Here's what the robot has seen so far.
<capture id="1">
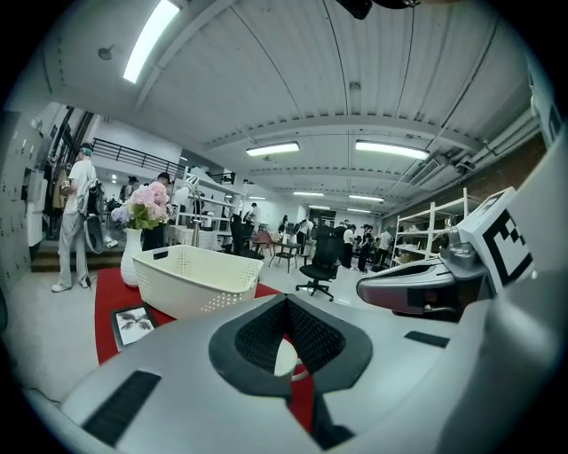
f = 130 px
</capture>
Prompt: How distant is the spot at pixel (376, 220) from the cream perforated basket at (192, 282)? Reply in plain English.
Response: Around 5.64 metres.

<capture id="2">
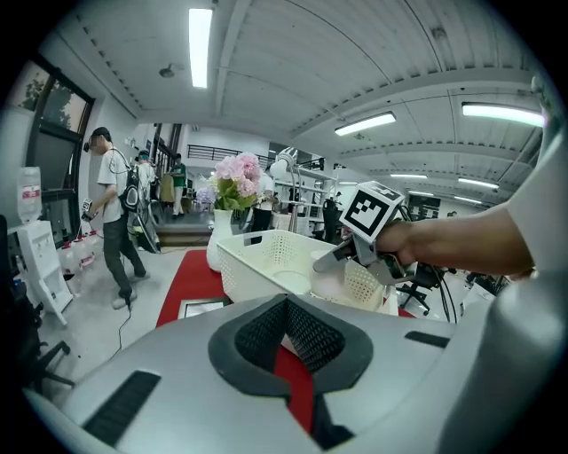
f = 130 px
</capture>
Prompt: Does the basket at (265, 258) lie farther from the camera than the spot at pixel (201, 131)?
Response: no

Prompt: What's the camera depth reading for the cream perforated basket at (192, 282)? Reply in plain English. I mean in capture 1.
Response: Around 0.24 metres.

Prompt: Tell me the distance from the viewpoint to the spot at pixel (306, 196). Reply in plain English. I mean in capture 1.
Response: I'd say 4.86 metres.

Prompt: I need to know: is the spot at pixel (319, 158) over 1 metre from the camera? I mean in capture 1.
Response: yes

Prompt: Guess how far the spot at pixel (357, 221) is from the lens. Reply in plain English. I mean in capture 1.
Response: Estimated at 4.72 metres.

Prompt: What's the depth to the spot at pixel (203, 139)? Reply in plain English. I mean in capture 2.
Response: It's roughly 4.18 metres from the lens.

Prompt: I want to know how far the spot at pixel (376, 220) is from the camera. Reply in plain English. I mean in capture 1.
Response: It's roughly 4.47 metres from the lens.

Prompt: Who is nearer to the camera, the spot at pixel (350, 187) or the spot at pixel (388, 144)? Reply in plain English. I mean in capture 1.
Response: The spot at pixel (388, 144) is nearer.

